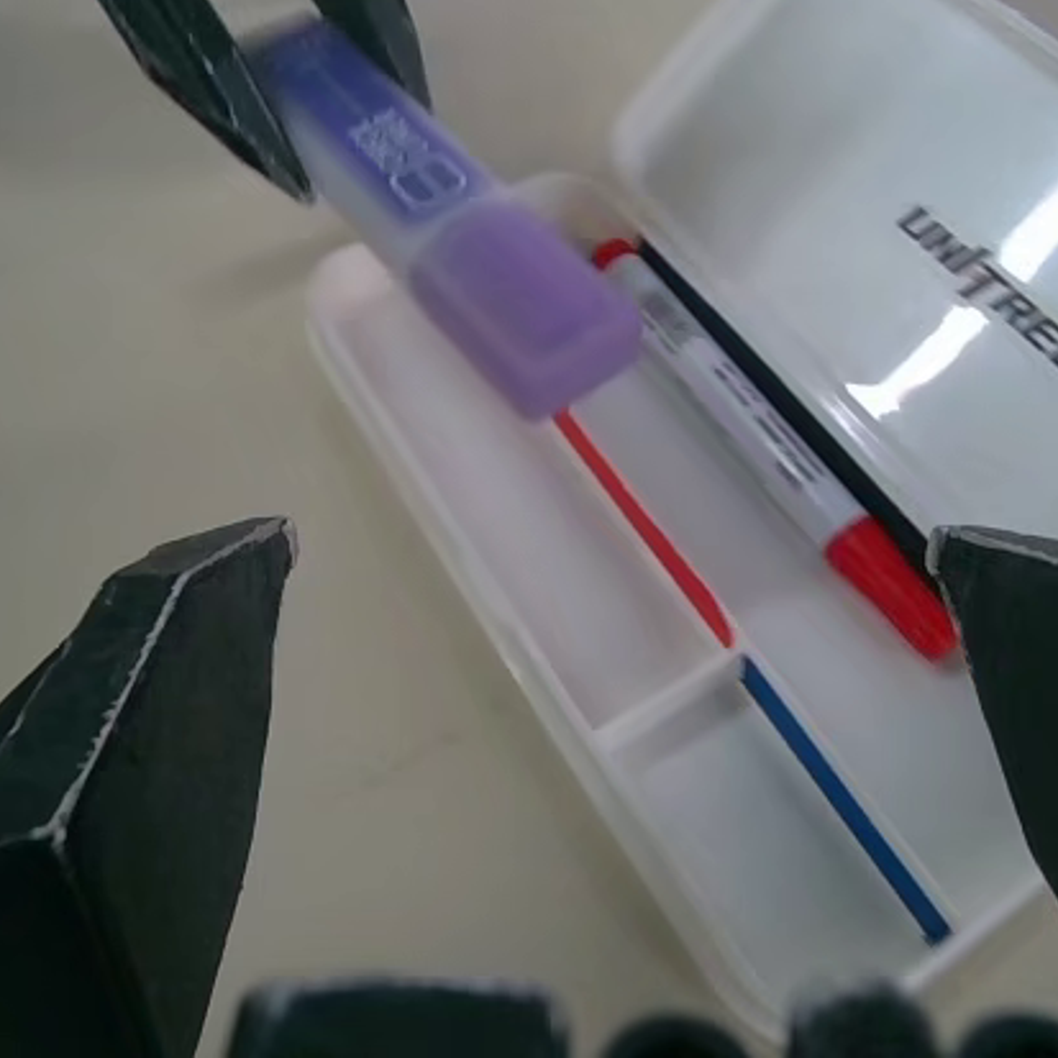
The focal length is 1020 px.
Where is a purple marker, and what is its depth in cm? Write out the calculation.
Position in the image: (485, 265)
Endpoints: (384, 262), (480, 166)
Size in pixels = sqrt((480 - 384)**2 + (262 - 166)**2) = 136 px
True size ~ 2.8 cm
Distance from the camera = focal length * true size / size in pixels = 1020 * 2.8 / 136 = 21.0 cm
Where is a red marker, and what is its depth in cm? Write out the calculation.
Position in the image: (797, 482)
Endpoints: (595, 251), (949, 652)
Size in pixels = sqrt((949 - 595)**2 + (652 - 251)**2) = 535 px
True size ~ 12.8 cm
Distance from the camera = focal length * true size / size in pixels = 1020 * 12.8 / 535 = 24.4 cm
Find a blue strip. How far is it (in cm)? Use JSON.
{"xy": [803, 749], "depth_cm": 19.6}
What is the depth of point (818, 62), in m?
0.247
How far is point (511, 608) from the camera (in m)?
0.211
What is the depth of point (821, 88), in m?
0.246
